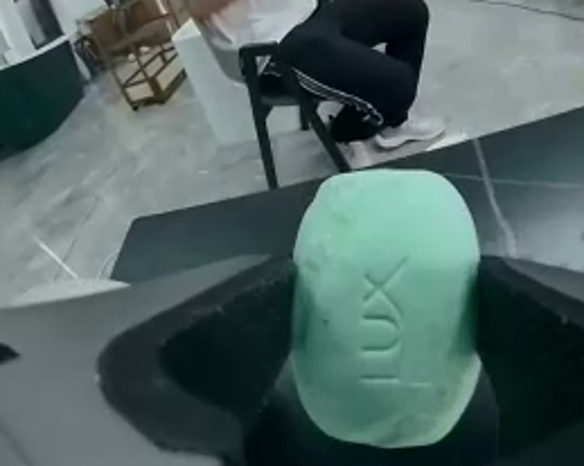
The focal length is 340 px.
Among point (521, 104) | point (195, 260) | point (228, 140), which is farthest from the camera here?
point (228, 140)

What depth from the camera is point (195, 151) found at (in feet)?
5.775

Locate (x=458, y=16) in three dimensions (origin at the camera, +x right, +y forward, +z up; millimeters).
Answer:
(1226, 1962, 1581)

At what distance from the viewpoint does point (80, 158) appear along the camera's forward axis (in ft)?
6.863

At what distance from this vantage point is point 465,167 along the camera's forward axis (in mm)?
205

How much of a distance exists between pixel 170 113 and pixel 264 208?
2.154 meters

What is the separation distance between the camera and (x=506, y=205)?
17.8 centimetres

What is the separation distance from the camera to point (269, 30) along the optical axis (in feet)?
2.849

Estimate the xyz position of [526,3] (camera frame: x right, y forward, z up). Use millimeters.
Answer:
(1849, 1816, 1736)

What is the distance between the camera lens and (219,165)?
5.352ft

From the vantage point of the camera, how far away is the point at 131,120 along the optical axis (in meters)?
2.229

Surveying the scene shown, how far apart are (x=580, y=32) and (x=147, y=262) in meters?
2.529

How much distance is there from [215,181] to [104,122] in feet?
4.448

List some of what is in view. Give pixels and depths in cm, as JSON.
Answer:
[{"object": "table", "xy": [571, 181], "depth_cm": 16.6}]

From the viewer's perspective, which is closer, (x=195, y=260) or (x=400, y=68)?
(x=195, y=260)

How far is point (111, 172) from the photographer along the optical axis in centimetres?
187.2

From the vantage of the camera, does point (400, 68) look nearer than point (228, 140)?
Yes

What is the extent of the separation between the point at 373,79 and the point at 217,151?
3.563 ft
